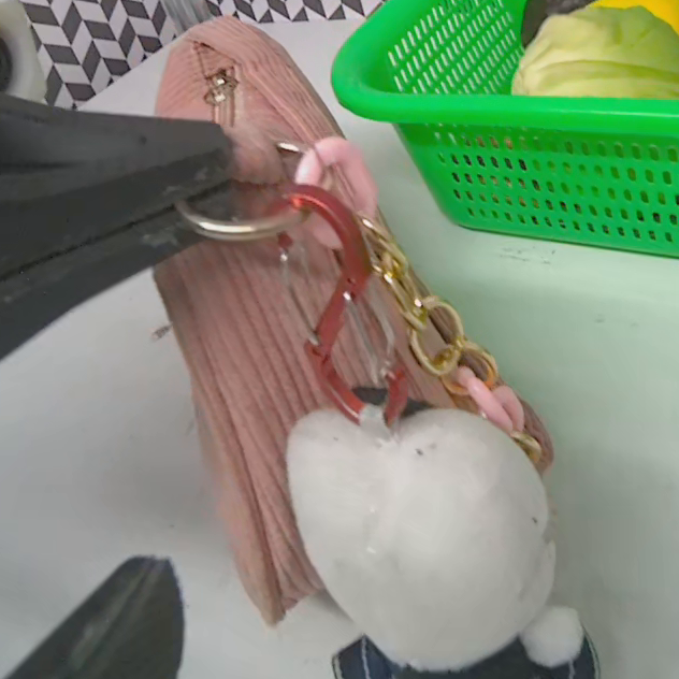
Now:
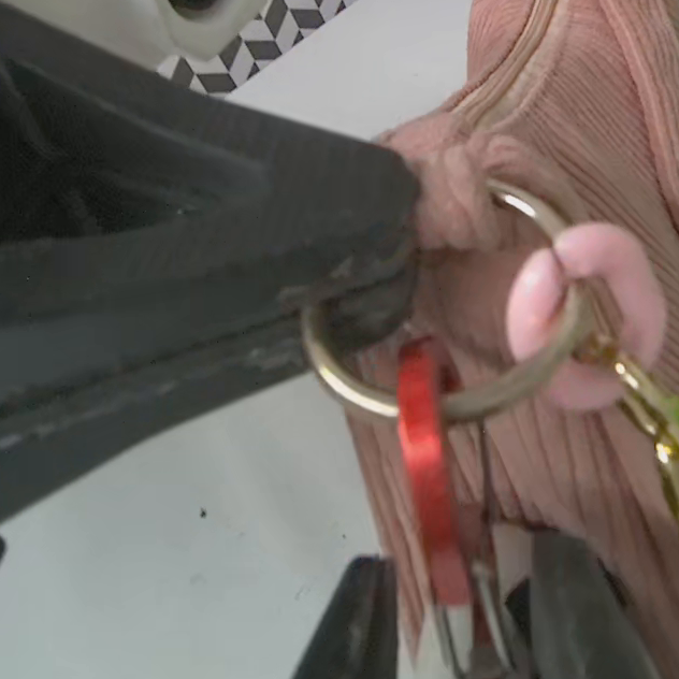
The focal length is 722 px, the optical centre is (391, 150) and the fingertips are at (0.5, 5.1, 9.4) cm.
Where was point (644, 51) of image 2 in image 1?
[308, 126]
